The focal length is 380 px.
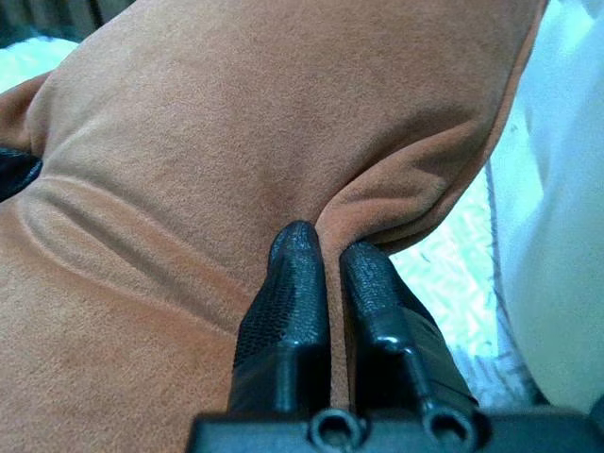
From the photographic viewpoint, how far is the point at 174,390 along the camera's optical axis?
87 millimetres

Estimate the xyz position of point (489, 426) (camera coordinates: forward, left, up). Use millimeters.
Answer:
(52, -25, -28)

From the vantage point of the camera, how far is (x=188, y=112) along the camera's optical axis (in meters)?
0.112

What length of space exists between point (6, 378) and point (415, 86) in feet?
0.445

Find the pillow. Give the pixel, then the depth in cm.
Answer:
(190, 151), 10.8 cm

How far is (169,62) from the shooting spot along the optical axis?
0.400ft

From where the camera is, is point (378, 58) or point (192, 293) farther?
point (378, 58)

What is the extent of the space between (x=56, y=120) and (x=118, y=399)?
0.399 feet

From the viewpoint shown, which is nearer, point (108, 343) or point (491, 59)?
point (108, 343)

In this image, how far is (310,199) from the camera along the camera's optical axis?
0.108 m

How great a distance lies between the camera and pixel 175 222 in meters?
0.103

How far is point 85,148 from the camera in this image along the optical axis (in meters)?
0.123

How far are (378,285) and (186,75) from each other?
0.090m

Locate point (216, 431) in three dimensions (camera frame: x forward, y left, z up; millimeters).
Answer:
(51, 12, -28)

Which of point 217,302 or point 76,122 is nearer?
point 217,302

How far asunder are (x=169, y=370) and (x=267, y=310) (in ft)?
0.127

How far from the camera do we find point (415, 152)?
0.367 feet

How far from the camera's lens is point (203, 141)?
109 millimetres
